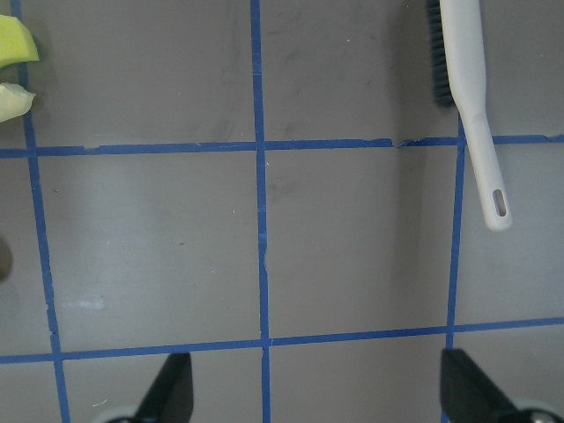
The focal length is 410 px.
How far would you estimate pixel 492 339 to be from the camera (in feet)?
1.749

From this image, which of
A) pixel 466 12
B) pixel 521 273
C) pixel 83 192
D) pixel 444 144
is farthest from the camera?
pixel 521 273

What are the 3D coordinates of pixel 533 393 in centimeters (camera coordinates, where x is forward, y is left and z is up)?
(55.6, -34.2, -24.7)

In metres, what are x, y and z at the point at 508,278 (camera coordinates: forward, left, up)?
(0.519, -0.287, -0.083)

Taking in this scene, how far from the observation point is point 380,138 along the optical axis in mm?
469

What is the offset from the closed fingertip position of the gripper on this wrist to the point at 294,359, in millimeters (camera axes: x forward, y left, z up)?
(349, -2, -125)

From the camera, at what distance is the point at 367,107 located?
18.16 inches

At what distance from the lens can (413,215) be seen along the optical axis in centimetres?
49.0

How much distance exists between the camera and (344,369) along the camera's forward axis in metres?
0.519

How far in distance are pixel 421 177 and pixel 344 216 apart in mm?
102

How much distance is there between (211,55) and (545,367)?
1.911ft

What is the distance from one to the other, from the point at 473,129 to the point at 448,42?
9.0cm

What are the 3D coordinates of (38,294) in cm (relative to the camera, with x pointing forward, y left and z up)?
(46.3, 27.8, -9.3)

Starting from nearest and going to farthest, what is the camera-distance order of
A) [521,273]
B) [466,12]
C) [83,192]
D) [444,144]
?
[466,12]
[83,192]
[444,144]
[521,273]

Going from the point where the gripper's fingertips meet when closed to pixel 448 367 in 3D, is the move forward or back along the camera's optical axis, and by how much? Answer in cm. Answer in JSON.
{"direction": "back", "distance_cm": 2.1}

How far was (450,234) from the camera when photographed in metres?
0.500

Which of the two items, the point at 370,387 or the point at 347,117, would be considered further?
the point at 370,387

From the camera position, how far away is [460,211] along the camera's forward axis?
1.625 feet

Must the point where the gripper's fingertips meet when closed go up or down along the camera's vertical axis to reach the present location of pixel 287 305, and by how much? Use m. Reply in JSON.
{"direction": "down", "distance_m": 0.054}

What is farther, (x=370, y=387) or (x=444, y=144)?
(x=370, y=387)

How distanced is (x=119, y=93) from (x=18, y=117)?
10.7cm

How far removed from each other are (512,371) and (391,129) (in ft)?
1.202

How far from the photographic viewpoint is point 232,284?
48.3 cm

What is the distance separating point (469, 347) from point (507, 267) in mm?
115

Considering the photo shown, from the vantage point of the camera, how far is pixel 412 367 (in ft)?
1.735

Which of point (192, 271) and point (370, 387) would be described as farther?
point (370, 387)

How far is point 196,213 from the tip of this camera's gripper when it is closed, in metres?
0.328
